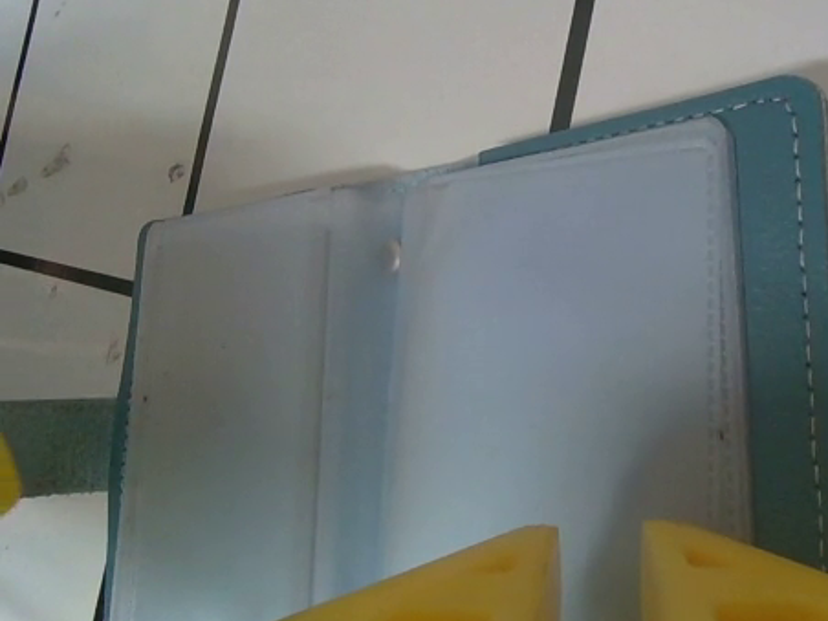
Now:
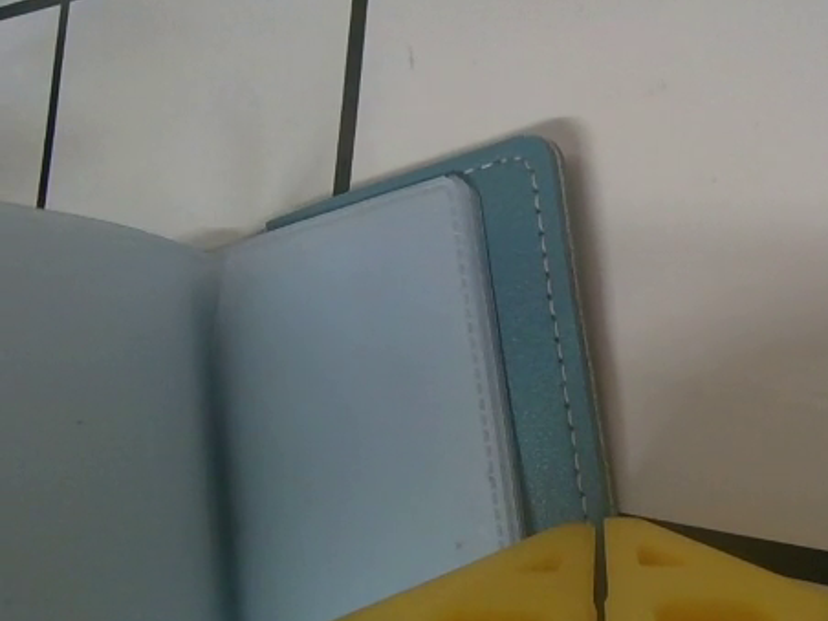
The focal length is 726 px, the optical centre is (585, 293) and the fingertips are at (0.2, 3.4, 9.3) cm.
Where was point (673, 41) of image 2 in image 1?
out of view
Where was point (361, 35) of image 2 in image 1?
out of view
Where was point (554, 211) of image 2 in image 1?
[814, 159]
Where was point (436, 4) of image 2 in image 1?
out of view
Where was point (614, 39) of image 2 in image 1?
out of view
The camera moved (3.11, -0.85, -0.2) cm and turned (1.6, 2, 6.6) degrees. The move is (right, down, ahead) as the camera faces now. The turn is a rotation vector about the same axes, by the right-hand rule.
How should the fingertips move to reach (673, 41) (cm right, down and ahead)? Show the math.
Match in image 1: out of view, so can't triangulate
Depth: about 10.0 cm
Right of the camera = (x - centre x) * depth / focal length = (673 - 585) * 10.0 / 726 = 1.2 cm
Down from the camera = (y - centre y) * depth / focal length = (41 - 293) * 10.0 / 726 = -3.5 cm
From the fingertips = (right, down, depth) - fingertips = (1.2, -3.5, 10.0) - (0.2, 3.4, 9.3) = (1.0, -6.9, 0.7) cm
Between the fingers? no
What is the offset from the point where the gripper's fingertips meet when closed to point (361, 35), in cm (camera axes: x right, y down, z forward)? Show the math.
Match in image 1: out of view, so can't triangulate
Depth: about 12.8 cm
Right of the camera = (x - centre x) * depth / focal length = (361 - 585) * 12.8 / 726 = -3.9 cm
Down from the camera = (y - centre y) * depth / focal length = (35 - 293) * 12.8 / 726 = -4.5 cm
From the fingertips = (right, down, depth) - fingertips = (-3.9, -4.5, 12.8) - (0.2, 3.4, 9.3) = (-4.1, -7.9, 3.5) cm
Between the fingers? no
